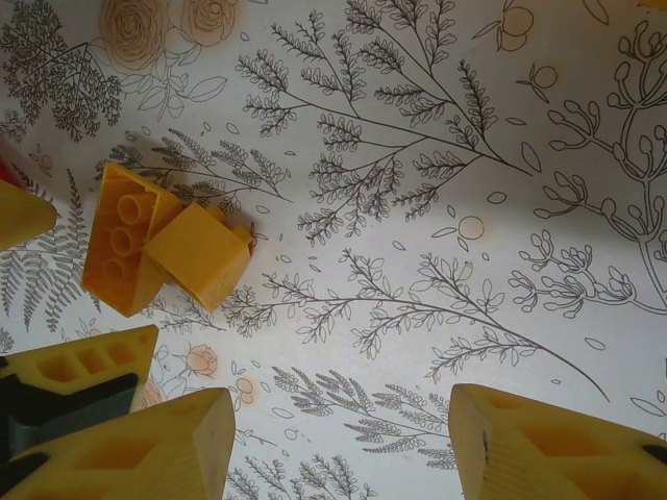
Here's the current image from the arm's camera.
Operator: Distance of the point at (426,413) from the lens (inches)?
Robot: 6.7 inches.
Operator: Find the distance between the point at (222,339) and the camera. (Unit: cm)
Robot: 19.9 centimeters.
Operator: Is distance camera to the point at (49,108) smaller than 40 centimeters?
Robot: Yes.
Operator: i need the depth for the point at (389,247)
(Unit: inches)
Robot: 6.3 inches.
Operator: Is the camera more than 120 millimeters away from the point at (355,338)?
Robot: Yes.
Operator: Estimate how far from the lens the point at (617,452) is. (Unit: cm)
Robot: 6.1 centimeters.
